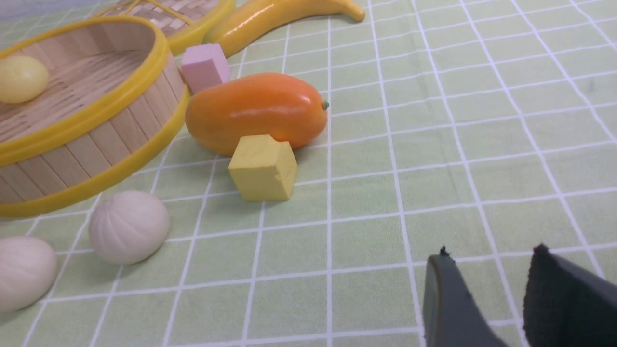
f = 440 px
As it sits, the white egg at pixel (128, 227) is 4.0cm tall.
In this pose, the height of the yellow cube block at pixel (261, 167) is 3.6cm.
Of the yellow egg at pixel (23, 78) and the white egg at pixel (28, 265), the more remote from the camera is the yellow egg.
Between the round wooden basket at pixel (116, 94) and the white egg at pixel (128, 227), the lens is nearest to the white egg.
